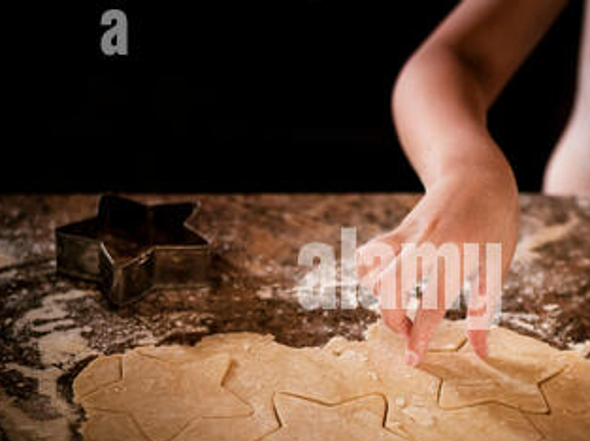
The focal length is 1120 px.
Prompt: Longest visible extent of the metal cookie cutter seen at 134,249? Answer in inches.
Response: About 3.4 in

